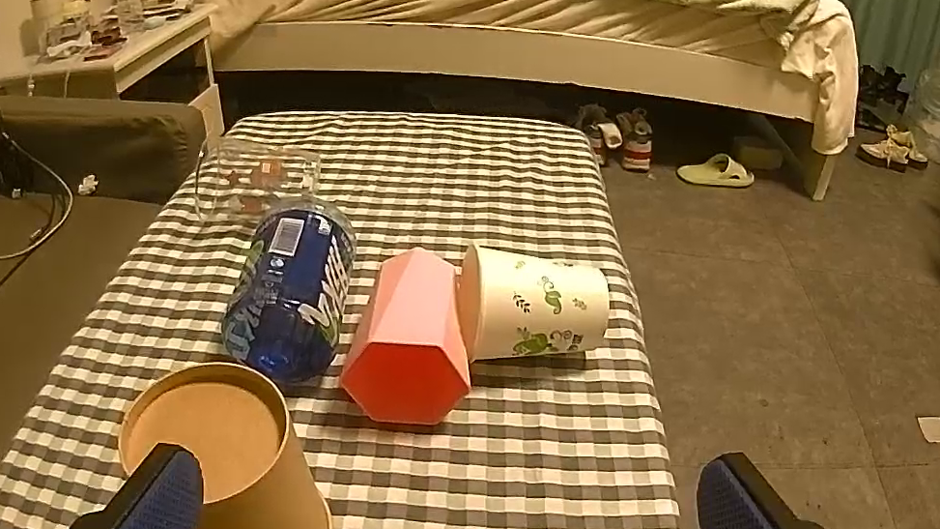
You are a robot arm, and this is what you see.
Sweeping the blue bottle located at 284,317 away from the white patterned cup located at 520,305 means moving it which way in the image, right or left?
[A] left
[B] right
A
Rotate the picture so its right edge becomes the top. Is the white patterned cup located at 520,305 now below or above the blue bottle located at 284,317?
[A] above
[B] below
A
